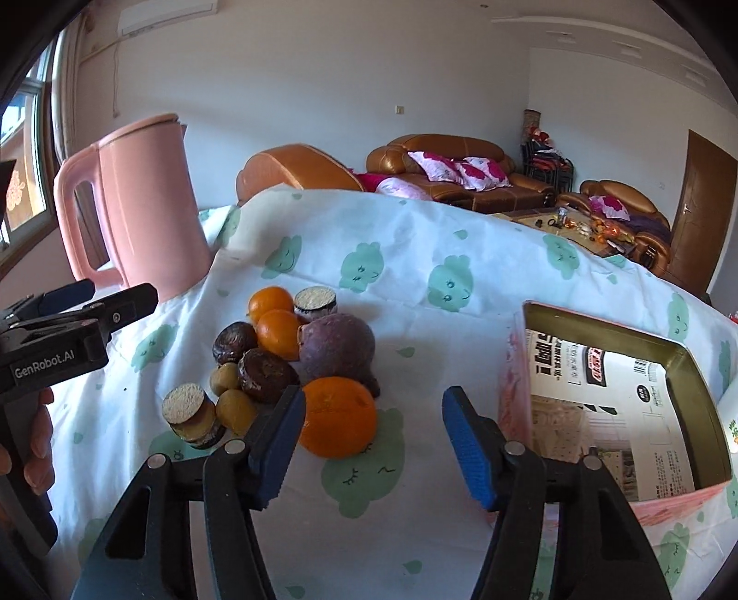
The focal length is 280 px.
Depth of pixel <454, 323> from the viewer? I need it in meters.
0.235m
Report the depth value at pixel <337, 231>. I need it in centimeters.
30.5cm
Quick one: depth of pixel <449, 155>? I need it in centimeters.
241.5cm
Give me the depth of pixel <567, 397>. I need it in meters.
0.168m
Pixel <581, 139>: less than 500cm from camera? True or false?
true
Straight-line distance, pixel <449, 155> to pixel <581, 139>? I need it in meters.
2.359m
